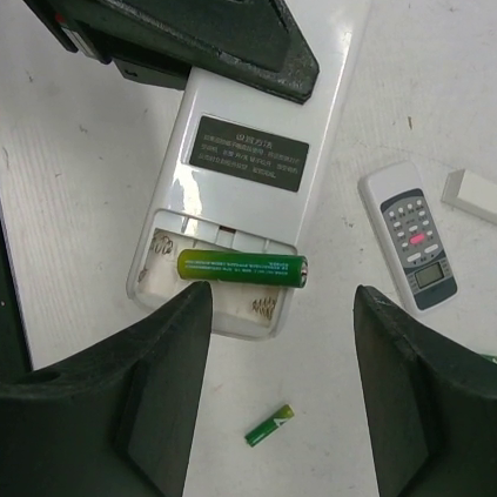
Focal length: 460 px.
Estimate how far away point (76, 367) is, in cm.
8.0
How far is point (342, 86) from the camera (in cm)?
16.0
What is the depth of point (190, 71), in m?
0.157
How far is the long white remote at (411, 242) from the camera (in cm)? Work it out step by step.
Actual size ≈ 12.8 cm
Edge pixels: (384, 168), (435, 305)
Size in pixels = √((435 - 384)² + (305 - 168)²) = 146 px
Distance = focal length × actual size / size in pixels = 460 × 12.8 / 146 = 40.3 cm
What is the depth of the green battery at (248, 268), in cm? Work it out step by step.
Actual size ≈ 4.3 cm
Edge pixels: (177, 264), (307, 272)
Size in pixels = √((307 - 177)² + (272 - 264)²) = 130 px
Distance = focal length × actual size / size in pixels = 460 × 4.3 / 130 = 15.2 cm
